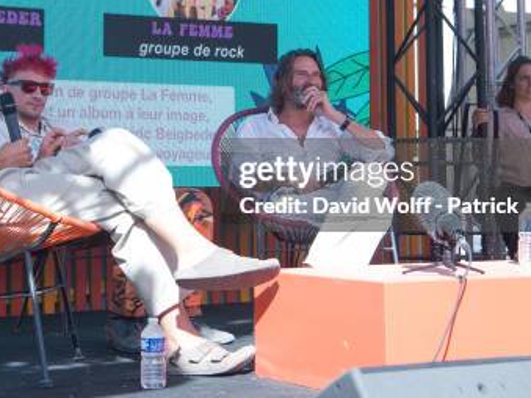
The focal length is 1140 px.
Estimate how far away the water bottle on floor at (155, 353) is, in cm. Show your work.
Edge pixels: (153, 318), (153, 389)
True size parallel to the image plane: about 20.8 cm
Size in the image = 389 - 318 = 71 px
Depth = focal length * true size / size in the image = 1140 * 20.8 / 71 = 334.0 cm
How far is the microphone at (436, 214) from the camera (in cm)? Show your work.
Edge pixels: (420, 182), (454, 240)
True size parallel to the image plane: about 21.0 cm
Size in the image = sqrt((454 - 420)^2 + (240 - 182)^2) = 67 px
Depth = focal length * true size / size in the image = 1140 * 21.0 / 67 = 357.3 cm
